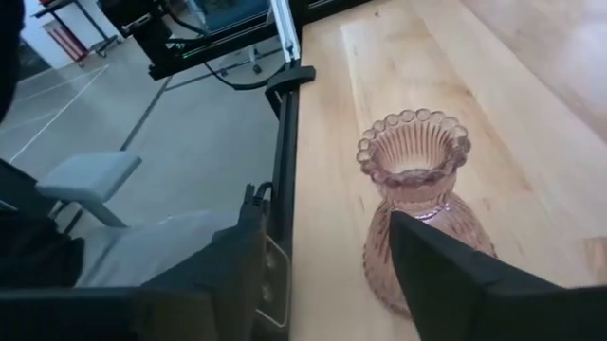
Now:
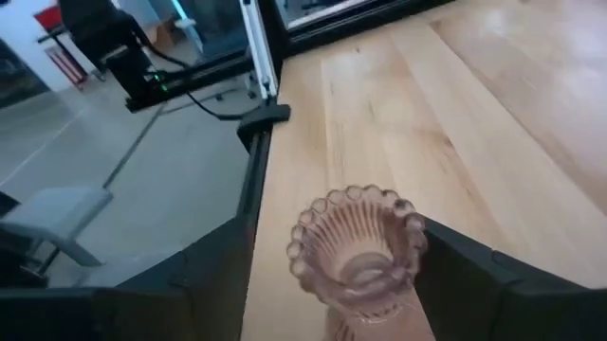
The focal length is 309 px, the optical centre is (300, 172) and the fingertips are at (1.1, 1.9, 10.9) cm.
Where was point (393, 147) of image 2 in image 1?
[417, 99]
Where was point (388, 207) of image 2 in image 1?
[436, 126]
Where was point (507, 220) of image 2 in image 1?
[523, 154]
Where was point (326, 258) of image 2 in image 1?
[386, 163]
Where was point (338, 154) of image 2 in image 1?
[365, 108]
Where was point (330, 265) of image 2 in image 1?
[388, 167]
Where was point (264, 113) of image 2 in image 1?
[289, 74]
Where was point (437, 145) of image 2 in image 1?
[458, 96]
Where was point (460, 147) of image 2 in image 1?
[480, 96]
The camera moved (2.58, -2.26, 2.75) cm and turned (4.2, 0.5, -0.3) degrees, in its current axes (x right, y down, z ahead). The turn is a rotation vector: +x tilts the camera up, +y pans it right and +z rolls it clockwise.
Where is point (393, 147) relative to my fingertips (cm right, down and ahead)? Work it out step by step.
In image 1: (417, 99)
Lens distortion: small
Without the rotation = (417, 99) rotated by (-4.2, -0.5, 0.3) degrees = (413, 123)
Shift in y = 123 - 147 = -24 px
Pixels from centre = 123 - 172 = -49 px
Depth = (focal length * move down - pixels from centre * move ahead) / shift = (309 * (-2.26) - (-49) * 2.75) / (-24) = (-698.34 - (-134.75)) / (-24) = -563.59 / (-24) = 23.5 cm
Right of the camera = (x - centre x) * depth / focal length = (393 - 300) * 23.5 / 309 = 7.1 cm
Down from the camera = (y - centre y) * depth / focal length = (147 - 172) * 23.5 / 309 = -1.9 cm
From the fingertips = (right, down, depth) - fingertips = (7.1, -1.9, 23.5) - (1.1, 1.9, 10.9) = (6.0, -3.8, 12.6) cm
Would the fingertips close on that exact spot? no
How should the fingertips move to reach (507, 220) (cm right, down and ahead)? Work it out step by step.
In image 1: (523, 154)
Lens distortion: small
Without the rotation = (523, 154) rotated by (-4.2, -0.5, 0.3) degrees = (519, 178)
Shift in y = 178 - 220 = -42 px
Pixels from centre = 178 - 172 = 6 px
Depth = (focal length * move down - pixels from centre * move ahead) / shift = (309 * (-2.26) - 6 * 2.75) / (-42) = (-698.34 - 16.5) / (-42) = -714.84 / (-42) = 17.0 cm
Right of the camera = (x - centre x) * depth / focal length = (507 - 300) * 17.0 / 309 = 11.4 cm
Down from the camera = (y - centre y) * depth / focal length = (220 - 172) * 17.0 / 309 = 2.6 cm
From the fingertips = (right, down, depth) - fingertips = (11.4, 2.6, 17.0) - (1.1, 1.9, 10.9) = (10.3, 0.7, 6.1) cm
Would the fingertips close on that exact spot? no
